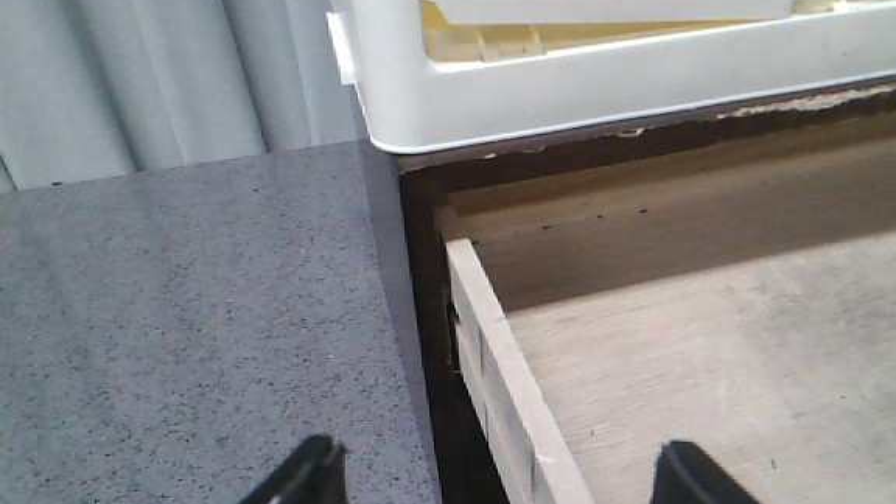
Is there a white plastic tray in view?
Yes.

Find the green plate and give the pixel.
No green plate visible.

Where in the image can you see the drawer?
(747, 352)

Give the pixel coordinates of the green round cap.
Not in view.

